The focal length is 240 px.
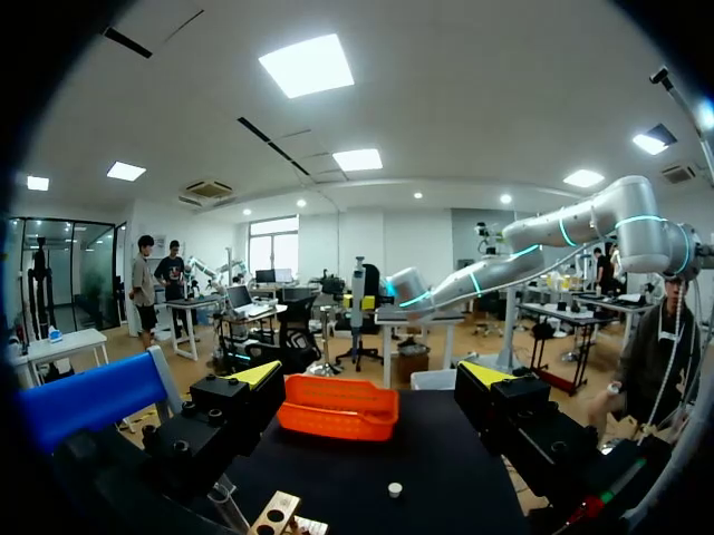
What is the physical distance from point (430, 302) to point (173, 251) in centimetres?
406.9

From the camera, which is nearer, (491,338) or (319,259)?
(491,338)

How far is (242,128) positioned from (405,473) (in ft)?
9.240

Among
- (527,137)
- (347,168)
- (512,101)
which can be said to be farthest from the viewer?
(347,168)

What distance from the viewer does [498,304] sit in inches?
152.71

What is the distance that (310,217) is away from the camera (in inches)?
216.60

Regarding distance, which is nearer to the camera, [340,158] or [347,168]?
[340,158]

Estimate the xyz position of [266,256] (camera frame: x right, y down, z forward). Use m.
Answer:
(-2.634, -0.561, 5.702)

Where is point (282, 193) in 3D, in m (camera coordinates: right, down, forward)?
(-1.555, -1.555, 3.923)

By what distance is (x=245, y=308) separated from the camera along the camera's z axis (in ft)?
6.695

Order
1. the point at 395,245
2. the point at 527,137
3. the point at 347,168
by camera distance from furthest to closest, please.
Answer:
the point at 395,245 > the point at 347,168 > the point at 527,137

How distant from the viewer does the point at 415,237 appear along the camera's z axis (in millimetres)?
5255

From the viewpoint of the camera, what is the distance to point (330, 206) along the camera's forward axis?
5.047 metres

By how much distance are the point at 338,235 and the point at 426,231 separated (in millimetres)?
2036

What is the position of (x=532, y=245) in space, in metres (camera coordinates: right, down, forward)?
(0.458, -0.092, 0.541)

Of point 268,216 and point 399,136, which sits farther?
point 268,216

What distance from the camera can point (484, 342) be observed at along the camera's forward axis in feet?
10.571

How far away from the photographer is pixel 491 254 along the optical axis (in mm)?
2072

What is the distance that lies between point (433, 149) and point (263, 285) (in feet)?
16.027

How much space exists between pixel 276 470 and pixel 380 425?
0.774 ft

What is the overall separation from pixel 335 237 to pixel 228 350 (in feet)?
12.349

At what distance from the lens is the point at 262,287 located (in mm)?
5521

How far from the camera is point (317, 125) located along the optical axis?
6.809 feet
